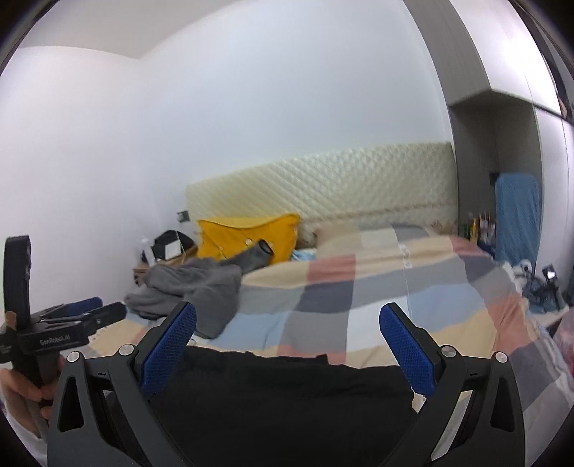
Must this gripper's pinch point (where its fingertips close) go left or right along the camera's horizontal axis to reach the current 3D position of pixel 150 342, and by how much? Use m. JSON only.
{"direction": "left", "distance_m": 0.059}

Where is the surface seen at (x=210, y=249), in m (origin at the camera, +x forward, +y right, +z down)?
(1.271, -0.445, 0.059)

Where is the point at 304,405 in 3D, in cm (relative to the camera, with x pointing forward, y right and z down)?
(24.4, 2.8, 23.2)

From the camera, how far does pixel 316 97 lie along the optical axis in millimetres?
1090

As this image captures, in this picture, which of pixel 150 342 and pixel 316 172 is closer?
pixel 150 342

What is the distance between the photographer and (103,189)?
3.842 ft

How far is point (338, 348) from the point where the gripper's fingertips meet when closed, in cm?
47.2

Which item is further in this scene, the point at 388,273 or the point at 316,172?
the point at 316,172

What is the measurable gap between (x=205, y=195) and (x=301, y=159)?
671mm

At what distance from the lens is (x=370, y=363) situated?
43.5 cm

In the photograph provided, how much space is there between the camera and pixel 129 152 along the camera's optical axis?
54.69 inches

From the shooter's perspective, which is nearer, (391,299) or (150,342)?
(150,342)

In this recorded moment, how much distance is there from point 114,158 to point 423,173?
210.6 centimetres

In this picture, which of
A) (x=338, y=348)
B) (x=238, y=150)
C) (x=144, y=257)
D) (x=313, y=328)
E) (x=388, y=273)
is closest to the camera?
(x=338, y=348)

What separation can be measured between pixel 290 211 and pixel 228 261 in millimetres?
450

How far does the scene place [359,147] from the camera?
111.7 cm

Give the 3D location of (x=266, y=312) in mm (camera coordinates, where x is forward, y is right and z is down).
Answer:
(710, -62, 245)

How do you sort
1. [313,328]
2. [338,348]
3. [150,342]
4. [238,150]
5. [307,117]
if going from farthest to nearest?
[238,150]
[307,117]
[313,328]
[338,348]
[150,342]

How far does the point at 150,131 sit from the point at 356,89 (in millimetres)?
1595

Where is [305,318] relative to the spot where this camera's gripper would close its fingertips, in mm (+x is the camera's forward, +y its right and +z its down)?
(513, 64, 204)

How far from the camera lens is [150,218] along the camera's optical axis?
161.9 cm

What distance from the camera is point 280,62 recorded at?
3.474 feet

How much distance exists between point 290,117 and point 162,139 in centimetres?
104.3

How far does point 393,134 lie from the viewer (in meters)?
1.044

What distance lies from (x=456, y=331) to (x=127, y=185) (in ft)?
6.784

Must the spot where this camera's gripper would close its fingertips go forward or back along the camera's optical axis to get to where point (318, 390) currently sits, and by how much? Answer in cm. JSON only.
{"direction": "forward", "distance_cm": 14.2}

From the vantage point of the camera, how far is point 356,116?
1069 millimetres
